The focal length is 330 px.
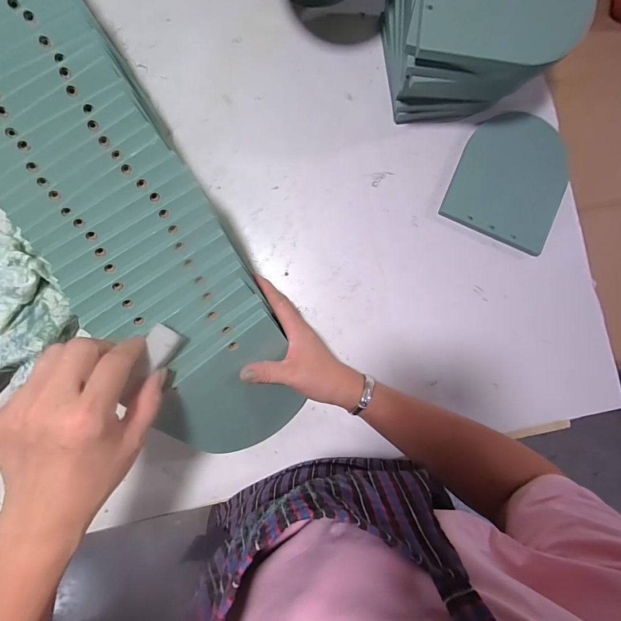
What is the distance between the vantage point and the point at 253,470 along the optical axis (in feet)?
1.409

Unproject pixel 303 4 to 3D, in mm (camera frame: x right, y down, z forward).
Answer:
(-9, -419, 453)

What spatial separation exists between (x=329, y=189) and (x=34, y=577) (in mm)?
456

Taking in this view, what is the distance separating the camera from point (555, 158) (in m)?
0.459

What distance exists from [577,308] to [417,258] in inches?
9.36

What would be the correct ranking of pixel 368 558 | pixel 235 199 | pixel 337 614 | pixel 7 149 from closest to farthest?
pixel 337 614, pixel 368 558, pixel 7 149, pixel 235 199

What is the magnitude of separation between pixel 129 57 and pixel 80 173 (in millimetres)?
255

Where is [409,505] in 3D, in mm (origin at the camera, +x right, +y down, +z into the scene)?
(72, 142, 241)

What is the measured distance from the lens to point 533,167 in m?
0.448

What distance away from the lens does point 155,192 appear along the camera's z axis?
11.89 inches

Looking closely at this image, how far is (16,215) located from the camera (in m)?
0.287

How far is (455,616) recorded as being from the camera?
0.167m

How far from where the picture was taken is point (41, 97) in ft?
0.968

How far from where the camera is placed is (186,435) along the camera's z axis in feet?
1.091

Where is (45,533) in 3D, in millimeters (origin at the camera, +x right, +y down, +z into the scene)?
(-162, 136, 202)

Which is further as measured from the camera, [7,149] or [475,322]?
[475,322]

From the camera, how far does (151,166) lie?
30.2 cm

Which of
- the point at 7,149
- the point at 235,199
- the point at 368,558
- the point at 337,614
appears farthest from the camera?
the point at 235,199

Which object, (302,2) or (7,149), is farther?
(302,2)

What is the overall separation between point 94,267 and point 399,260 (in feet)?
1.152

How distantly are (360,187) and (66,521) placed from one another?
1.462 ft

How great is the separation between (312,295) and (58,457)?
1.006 feet
